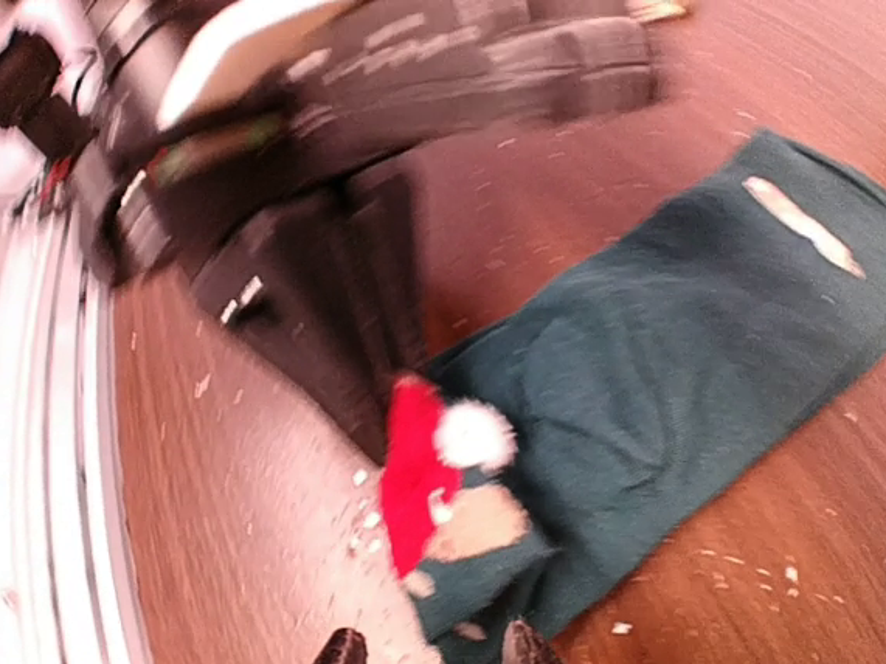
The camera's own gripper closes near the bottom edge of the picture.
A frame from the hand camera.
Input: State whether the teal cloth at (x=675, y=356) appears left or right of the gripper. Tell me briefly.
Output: Looks like right.
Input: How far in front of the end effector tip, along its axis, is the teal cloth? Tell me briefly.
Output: 0.065 meters or so.
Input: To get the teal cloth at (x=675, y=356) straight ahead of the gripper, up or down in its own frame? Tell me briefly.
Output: You'd move up.
